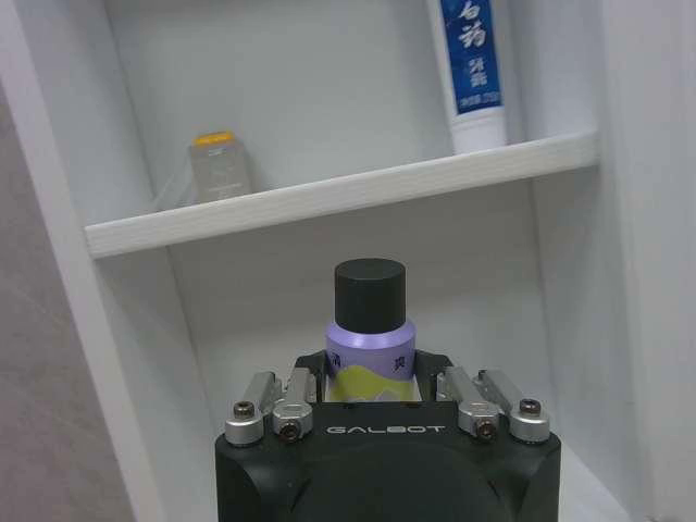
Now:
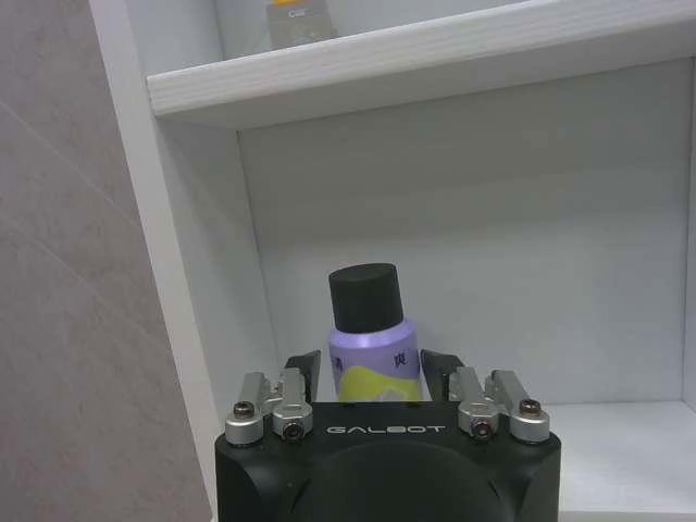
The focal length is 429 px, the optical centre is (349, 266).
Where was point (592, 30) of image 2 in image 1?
[441, 187]
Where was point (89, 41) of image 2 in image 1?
[14, 162]
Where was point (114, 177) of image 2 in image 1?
[44, 285]
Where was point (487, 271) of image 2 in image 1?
hidden
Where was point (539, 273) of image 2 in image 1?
[438, 343]
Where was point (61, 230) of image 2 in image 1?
out of view
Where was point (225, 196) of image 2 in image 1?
[159, 306]
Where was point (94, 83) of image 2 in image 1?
[20, 199]
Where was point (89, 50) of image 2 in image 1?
[14, 170]
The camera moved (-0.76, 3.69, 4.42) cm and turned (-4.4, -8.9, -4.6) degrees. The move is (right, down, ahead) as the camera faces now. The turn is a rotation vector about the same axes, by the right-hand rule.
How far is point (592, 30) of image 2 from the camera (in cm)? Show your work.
Same point in image 1: (441, 187)
Lens distortion: small
Corrected for the turn = (441, 187) rotated by (4.4, 8.9, 4.6) degrees = (524, 159)
Shift in y = 159 - 30 = 129 px
Pixels from centre = 159 - 266 = -107 px
Depth = (focal length * move down - pixels from centre * move ahead) / shift = (429 * 3.69 - (-107) * 4.42) / 129 = (1583.01 - (-472.94)) / 129 = 2055.95 / 129 = 15.9 cm
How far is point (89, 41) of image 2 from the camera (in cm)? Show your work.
Same point in image 1: (14, 162)
Lens distortion: small
Corrected for the turn = (14, 162) rotated by (4.4, 8.9, 4.6) degrees = (114, 116)
Shift in y = 116 - 41 = 75 px
Pixels from centre = 116 - 266 = -150 px
Depth = (focal length * move down - pixels from centre * move ahead) / shift = (429 * 3.69 - (-150) * 4.42) / 75 = (1583.01 - (-663)) / 75 = 2246.01 / 75 = 29.9 cm
